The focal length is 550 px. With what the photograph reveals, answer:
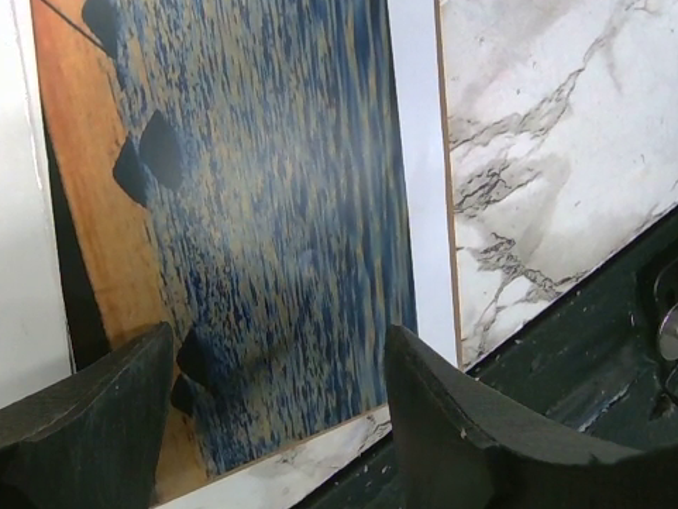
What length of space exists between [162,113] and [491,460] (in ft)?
0.366

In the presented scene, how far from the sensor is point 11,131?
0.120 meters

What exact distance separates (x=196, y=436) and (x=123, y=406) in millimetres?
61

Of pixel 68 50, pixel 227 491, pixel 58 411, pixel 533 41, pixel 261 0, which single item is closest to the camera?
pixel 58 411

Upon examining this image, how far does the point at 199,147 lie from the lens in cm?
14.3

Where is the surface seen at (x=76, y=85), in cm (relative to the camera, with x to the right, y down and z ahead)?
(-6.1, -3.9, 12.5)

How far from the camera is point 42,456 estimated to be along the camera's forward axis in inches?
2.84

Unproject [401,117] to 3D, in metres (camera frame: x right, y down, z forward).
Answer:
(0.019, -0.042, 0.173)

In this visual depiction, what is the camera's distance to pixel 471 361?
21.5 cm

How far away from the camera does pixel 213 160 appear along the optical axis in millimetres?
145

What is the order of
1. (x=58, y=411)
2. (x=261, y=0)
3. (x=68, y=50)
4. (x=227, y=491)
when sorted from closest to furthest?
(x=58, y=411) < (x=68, y=50) < (x=261, y=0) < (x=227, y=491)

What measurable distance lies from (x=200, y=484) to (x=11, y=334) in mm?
73

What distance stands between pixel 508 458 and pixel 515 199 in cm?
15.7

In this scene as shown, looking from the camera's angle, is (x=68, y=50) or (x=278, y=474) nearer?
(x=68, y=50)

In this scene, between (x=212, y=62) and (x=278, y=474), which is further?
(x=278, y=474)

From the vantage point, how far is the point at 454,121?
0.609 feet

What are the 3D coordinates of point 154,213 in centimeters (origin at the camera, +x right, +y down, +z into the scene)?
(-4.8, -1.1, 14.0)

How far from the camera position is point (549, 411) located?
0.245m

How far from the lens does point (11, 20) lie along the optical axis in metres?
0.116

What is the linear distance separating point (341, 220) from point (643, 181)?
0.151 metres

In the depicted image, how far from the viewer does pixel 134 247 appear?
5.50 inches

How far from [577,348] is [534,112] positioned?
107mm

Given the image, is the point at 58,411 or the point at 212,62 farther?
the point at 212,62
